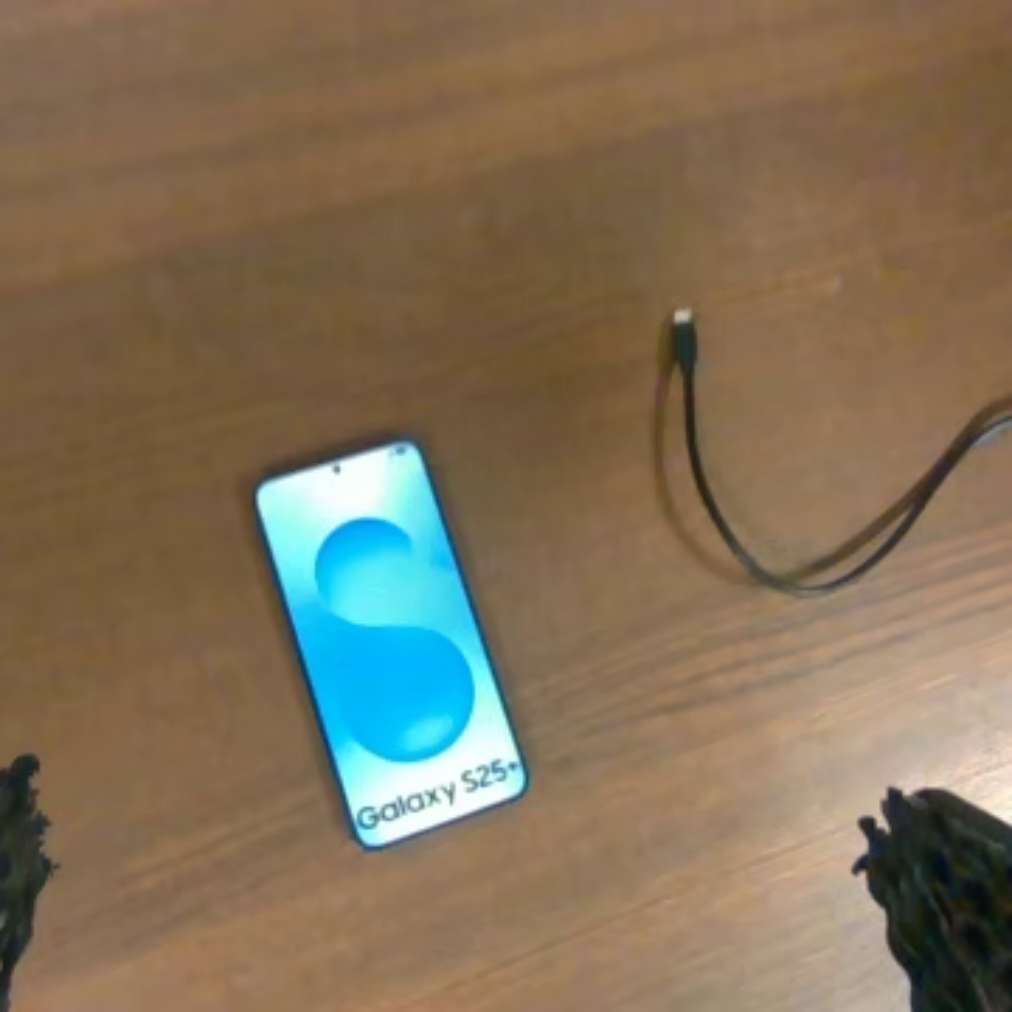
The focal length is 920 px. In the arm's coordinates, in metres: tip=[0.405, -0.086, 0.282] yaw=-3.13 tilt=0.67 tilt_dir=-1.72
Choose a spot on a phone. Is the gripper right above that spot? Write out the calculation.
Phone: at (423, 743)
Going straight down, the gripper lands at: (382, 731)
Error right in the picture ~ 0.017 m
Error up in the picture ~ -0.005 m
Picture right, in the arm's axes = (cos(yaw), sin(yaw)) = (cos(-3.13), sin(-3.13)) = (-1.000, -0.012)
Picture up, in the arm's axes = (-sin(yaw), cos(yaw)) = (0.012, -1.000)
Move = error right * picture right + error up * picture up = 0.017 * (-1.000, -0.012) + (-0.005) * (0.012, -1.000) = (-0.017, 0.005) m
New position = tip + move = (0.405, -0.086) + (-0.017, 0.005) = (0.388, -0.081) m
Length of the move = sqrt((-0.017)**2 + 0.005**2) = 0.018 m
Lined up (within 0.02 m)? 0.018 < 0.02, so yes
